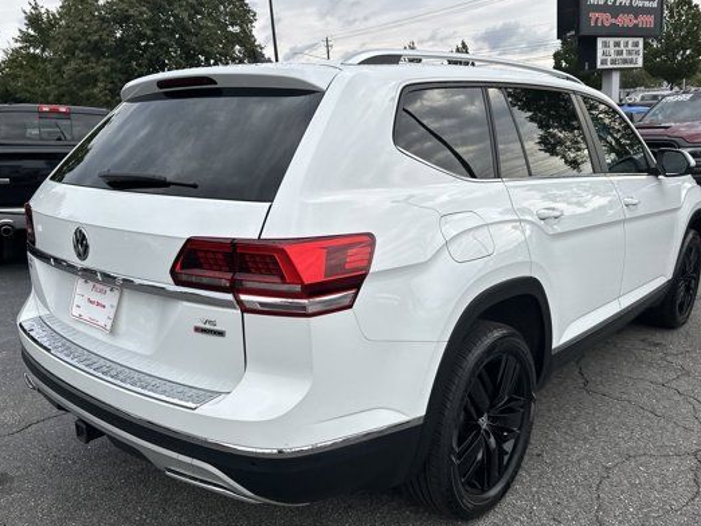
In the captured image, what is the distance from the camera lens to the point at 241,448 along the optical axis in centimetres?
190

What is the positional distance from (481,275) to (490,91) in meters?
0.96

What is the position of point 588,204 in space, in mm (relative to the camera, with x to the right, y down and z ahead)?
(1149, -281, 3142)

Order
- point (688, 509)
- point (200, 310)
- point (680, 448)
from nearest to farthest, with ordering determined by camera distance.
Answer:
point (200, 310) → point (688, 509) → point (680, 448)

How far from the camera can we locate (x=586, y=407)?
142 inches

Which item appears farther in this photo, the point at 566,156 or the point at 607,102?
the point at 607,102

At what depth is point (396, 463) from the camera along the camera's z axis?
213 cm

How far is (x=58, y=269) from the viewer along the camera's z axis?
2.61 metres

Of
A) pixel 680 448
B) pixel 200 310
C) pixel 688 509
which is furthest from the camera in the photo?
pixel 680 448

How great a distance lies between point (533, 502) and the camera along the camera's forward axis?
2.72 m

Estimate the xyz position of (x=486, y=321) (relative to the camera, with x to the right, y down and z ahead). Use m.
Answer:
(0.54, 0.23, 2.56)

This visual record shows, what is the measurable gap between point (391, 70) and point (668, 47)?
45914mm

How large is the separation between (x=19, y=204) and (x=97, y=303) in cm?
489

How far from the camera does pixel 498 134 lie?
278cm

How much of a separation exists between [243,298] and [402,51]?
136 cm

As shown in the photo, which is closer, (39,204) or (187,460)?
(187,460)

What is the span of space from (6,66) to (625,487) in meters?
58.8

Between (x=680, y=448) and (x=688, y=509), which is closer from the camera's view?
(x=688, y=509)

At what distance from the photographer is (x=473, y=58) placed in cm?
303

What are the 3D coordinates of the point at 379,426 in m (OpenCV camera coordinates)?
(0.09, 0.51, 2.04)

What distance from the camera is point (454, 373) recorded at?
230 cm

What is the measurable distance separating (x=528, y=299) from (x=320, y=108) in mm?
1251

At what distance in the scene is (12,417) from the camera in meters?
3.61
